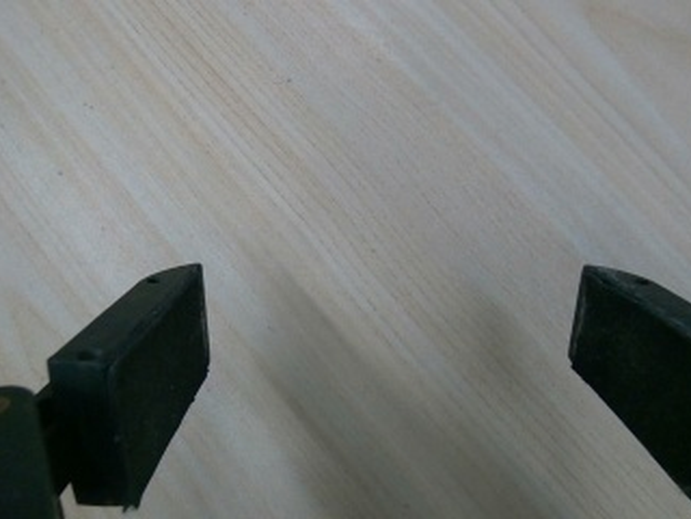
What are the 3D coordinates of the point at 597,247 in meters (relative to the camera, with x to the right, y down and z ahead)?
(0.067, -0.003, 0.124)

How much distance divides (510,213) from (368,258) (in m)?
0.040

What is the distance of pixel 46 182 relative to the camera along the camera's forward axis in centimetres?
13.5

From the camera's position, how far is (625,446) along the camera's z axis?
11.6cm

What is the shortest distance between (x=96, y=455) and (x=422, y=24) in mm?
131

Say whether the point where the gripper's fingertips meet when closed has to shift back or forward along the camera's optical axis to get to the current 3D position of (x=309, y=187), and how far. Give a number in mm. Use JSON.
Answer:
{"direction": "forward", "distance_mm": 18}

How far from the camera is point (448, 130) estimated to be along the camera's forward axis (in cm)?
13.0

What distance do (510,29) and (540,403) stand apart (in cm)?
10.4

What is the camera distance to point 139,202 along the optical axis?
0.434 feet

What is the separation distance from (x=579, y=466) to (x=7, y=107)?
18.7 centimetres

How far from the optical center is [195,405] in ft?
0.405

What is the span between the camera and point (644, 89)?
0.129 metres

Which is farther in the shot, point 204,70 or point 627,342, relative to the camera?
point 204,70

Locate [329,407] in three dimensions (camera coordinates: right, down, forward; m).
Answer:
(-0.004, 0.038, 0.122)

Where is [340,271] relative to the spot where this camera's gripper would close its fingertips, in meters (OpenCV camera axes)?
(-0.011, -0.003, 0.014)

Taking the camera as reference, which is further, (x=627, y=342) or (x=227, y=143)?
(x=227, y=143)

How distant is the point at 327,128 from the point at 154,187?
0.169ft

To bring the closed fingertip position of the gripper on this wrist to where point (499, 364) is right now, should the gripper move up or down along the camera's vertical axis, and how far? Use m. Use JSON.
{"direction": "down", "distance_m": 0.021}

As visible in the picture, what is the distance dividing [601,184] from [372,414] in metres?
0.087

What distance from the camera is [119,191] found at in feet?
0.437

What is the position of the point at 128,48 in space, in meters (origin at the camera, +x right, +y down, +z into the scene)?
(-0.065, -0.063, 0.139)

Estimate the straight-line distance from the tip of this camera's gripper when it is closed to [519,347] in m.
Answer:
0.040

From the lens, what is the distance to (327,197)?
13.0cm

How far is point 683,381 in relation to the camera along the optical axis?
0.067 m
